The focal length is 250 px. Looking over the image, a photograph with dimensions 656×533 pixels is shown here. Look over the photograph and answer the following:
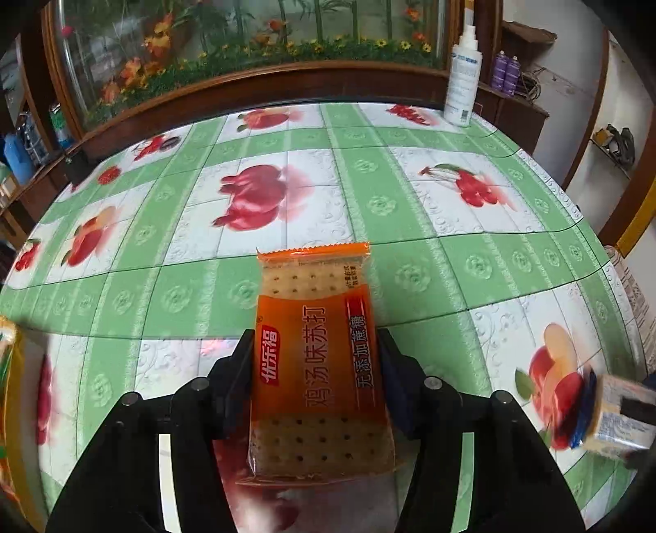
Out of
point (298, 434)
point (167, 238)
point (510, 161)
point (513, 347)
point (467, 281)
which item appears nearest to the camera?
point (298, 434)

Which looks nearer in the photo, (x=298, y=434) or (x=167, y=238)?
(x=298, y=434)

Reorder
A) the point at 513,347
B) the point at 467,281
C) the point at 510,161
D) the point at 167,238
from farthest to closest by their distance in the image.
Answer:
the point at 510,161 > the point at 167,238 > the point at 467,281 > the point at 513,347

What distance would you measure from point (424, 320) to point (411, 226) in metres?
0.07

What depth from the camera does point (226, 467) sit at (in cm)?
8.7

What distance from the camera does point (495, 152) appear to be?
0.826ft

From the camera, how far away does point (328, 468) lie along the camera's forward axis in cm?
7.9

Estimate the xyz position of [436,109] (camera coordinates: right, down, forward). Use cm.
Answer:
(21.3, -27.8, 34.0)

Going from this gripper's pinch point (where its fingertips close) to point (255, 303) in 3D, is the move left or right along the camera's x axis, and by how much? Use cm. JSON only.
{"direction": "left", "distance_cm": 3.4}

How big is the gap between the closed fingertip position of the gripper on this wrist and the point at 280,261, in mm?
44

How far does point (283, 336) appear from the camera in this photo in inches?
4.38

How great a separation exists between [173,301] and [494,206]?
10.77 inches

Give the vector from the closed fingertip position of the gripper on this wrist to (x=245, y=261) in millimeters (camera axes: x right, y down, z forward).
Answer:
(-45, -39, 31)

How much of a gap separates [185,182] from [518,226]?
0.33m

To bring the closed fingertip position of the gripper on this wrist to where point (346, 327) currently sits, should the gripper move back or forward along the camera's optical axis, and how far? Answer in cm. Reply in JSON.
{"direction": "back", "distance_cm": 1.8}

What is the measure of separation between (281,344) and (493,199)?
229 mm

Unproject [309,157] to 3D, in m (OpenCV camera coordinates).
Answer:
(-0.006, -0.110, 0.234)

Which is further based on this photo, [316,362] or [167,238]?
[167,238]

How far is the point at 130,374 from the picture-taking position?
0.377ft

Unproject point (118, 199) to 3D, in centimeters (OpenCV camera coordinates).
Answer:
(-24.0, -8.5, 23.1)

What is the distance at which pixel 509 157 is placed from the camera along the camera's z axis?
24.2cm

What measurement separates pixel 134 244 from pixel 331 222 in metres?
0.17

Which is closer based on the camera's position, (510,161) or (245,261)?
(245,261)

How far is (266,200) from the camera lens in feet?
0.65

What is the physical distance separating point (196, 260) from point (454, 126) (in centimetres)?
38.5

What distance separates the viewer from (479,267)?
14.8cm

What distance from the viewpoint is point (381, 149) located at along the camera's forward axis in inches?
9.55
